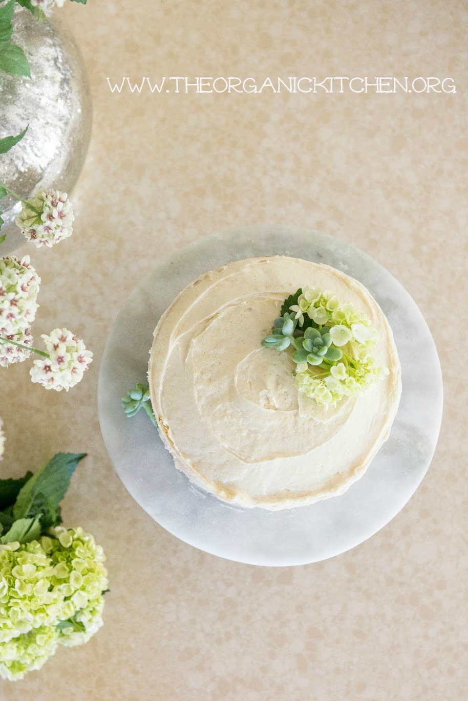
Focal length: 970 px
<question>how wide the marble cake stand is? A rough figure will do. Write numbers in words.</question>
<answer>Thirty centimetres.</answer>
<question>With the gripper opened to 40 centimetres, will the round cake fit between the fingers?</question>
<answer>Yes.</answer>
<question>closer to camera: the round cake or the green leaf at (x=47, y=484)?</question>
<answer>The round cake.</answer>
